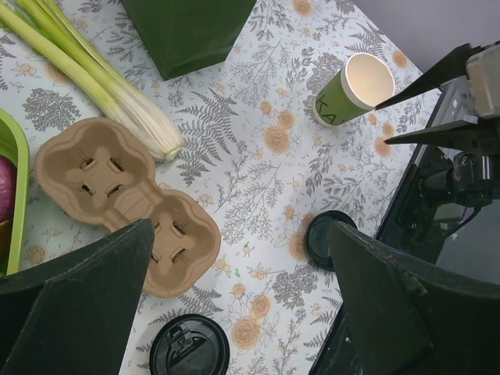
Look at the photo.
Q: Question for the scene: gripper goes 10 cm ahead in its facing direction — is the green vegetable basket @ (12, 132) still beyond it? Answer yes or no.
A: yes
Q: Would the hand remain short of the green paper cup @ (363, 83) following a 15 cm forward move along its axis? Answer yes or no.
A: yes
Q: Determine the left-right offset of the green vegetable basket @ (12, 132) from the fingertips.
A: 22.4 cm to the left
